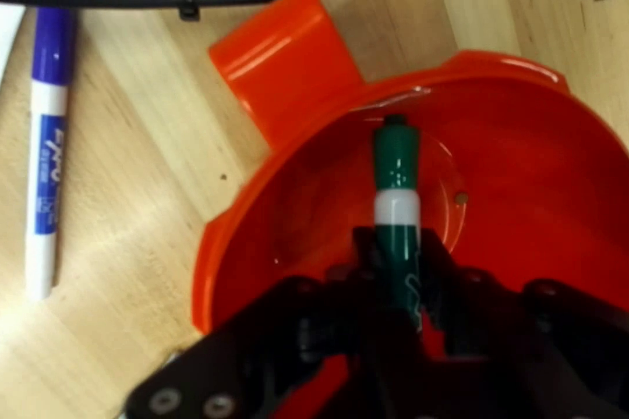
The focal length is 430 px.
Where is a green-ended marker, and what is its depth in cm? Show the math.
Pixel: (396, 135)
Endpoints: (375, 223), (420, 222)
Span in pixels = √((420 - 375)² + (223 - 222)²) = 45 px
Physical span ≈ 1.6 cm
Depth = focal length · physical span / span in pixels = 430 · 1.6 / 45 = 15.3 cm
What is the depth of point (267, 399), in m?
0.099
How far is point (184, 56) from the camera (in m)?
0.168
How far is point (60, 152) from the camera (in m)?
0.167
